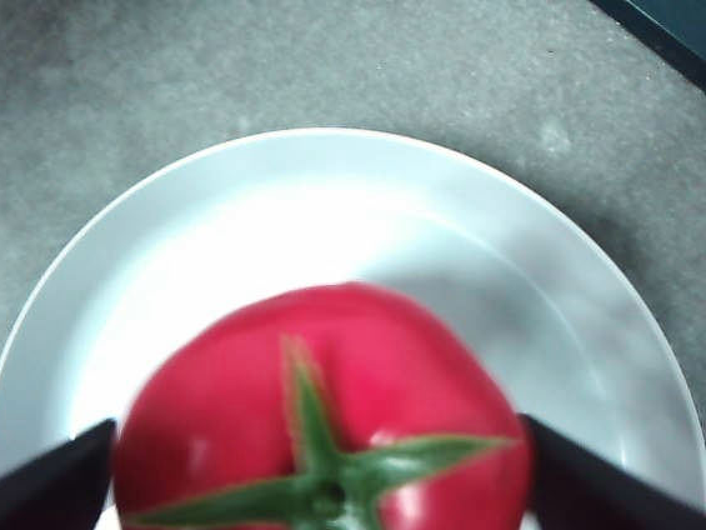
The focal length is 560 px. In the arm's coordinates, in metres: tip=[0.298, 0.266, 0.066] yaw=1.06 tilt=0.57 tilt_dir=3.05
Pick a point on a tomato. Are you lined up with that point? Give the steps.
Tomato: pixel (319, 413)
Spot straight below the gripper: (320, 433)
Gap right in the picture: about 0.008 m
Gap up in the picture: about 0.007 m
Picture right, in the arm's axes = (cos(yaw), sin(yaw)) = (cos(1.06), sin(1.06)) = (0.489, 0.872)
Picture up, in the arm's axes = (-sin(yaw), cos(yaw)) = (-0.872, 0.489)
Move = gap right * picture right + gap up * picture up = 0.008 * (0.489, 0.872) + 0.007 * (-0.872, 0.489) = (-0.002, 0.010) m
Target = tip + move = (0.298, 0.266) + (-0.002, 0.010) = (0.296, 0.276) m
Length of the move = sqrt((-0.002)^2 + 0.010^2) = 0.010 m
Lined up (within 0.02 m)? 0.010 < 0.02, so yes
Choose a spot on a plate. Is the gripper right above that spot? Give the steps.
Plate: pixel (283, 199)
Spot straight below the gripper: (320, 433)
Gap right in the picture: about -0.018 m
Gap up in the picture: about 0.063 m
Picture right, in the arm's axes = (cos(yaw), sin(yaw)) = (cos(1.06), sin(1.06)) = (0.489, 0.872)
Picture up, in the arm's axes = (-sin(yaw), cos(yaw)) = (-0.872, 0.489)
Move = gap right * picture right + gap up * picture up = -0.018 * (0.489, 0.872) + 0.063 * (-0.872, 0.489) = (-0.064, 0.015) m
Target = tip + move = (0.298, 0.266) + (-0.064, 0.015) = (0.234, 0.281) m
Length of the move = sqrt((-0.064)^2 + 0.015^2) = 0.066 m
Lined up (within 0.02 m)? 0.066 >= 0.02, so no
